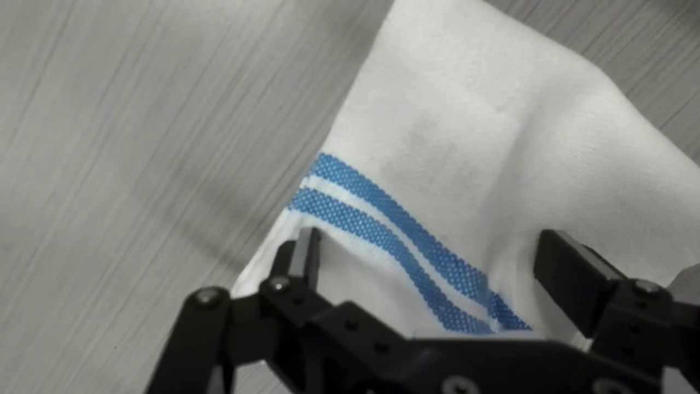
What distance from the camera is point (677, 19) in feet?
0.462

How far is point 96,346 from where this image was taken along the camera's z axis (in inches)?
8.23

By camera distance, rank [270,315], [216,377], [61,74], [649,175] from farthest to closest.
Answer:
[61,74]
[649,175]
[270,315]
[216,377]

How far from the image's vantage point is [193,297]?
10.4 centimetres

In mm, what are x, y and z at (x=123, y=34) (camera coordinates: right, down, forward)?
(-88, -63, 155)

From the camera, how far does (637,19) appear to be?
141 millimetres

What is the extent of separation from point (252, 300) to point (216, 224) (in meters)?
0.075

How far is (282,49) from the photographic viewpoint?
6.02 inches

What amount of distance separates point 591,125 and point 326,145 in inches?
3.72

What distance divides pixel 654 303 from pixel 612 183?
1.79 inches

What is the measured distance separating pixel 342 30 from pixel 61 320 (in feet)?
0.653

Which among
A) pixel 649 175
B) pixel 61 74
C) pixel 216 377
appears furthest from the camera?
pixel 61 74

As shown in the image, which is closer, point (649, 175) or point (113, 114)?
point (649, 175)

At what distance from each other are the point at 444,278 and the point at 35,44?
0.619 feet

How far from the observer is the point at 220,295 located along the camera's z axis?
105 millimetres

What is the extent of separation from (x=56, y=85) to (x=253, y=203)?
0.303 ft

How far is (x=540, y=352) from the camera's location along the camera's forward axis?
0.308ft

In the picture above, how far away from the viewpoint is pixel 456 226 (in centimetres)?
16.1

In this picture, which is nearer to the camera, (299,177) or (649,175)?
(649,175)

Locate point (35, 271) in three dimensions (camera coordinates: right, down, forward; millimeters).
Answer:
(-154, 36, 196)

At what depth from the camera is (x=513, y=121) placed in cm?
14.7

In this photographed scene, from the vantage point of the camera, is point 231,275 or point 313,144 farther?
point 231,275

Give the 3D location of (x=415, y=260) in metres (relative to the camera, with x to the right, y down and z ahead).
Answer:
(0.026, 0.025, 0.163)
